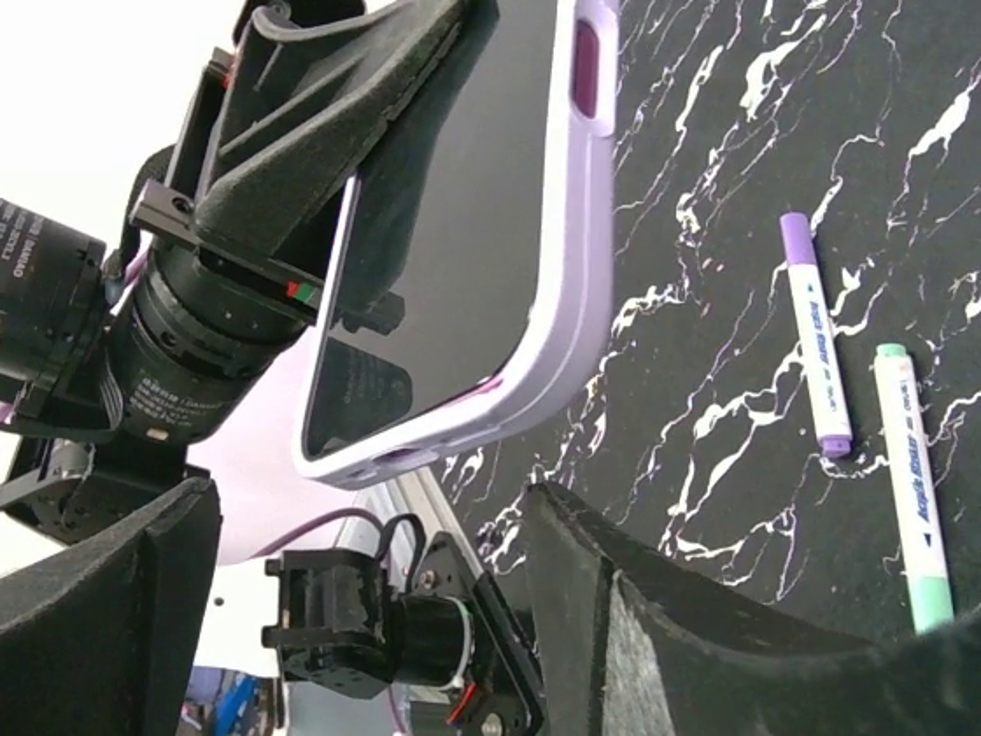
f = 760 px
- How far sideways must you move the gripper to be aligned with the purple-capped marker at (811, 309)?
- right: 19.2 cm
- Is the phone at (465, 305) left or right of the robot hand?
- right
- How far ahead of your fingertips is the purple-capped marker at (811, 309), counting only the way the gripper faces?
- 16.7 cm
